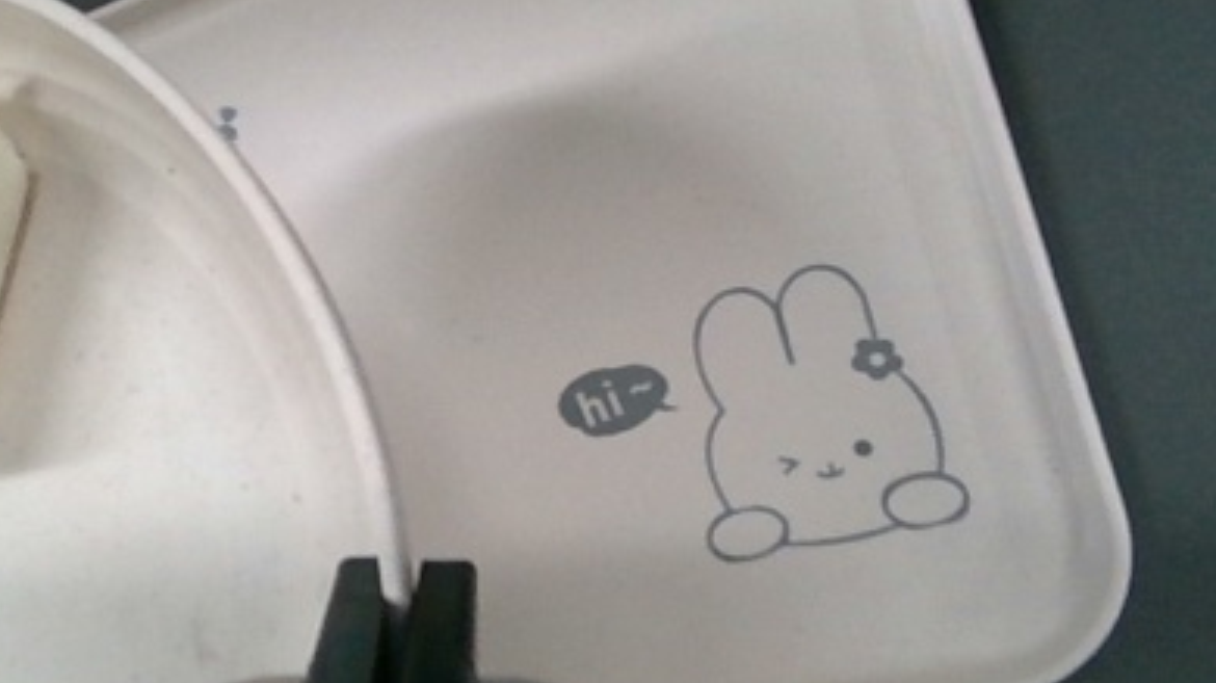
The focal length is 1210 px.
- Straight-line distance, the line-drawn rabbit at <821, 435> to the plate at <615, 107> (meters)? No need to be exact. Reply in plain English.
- distance from the line-drawn rabbit at <821, 435> to the plate at <615, 107> is roughly 0.09 meters
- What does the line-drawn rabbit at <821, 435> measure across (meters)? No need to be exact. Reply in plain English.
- The true width of the line-drawn rabbit at <821, 435> is 0.05 meters.
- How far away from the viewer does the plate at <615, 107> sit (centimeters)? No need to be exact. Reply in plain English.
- The plate at <615, 107> has a depth from the camera of 30 centimeters.
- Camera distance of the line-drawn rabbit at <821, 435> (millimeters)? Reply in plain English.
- The camera sees the line-drawn rabbit at <821, 435> at a depth of 277 millimeters.
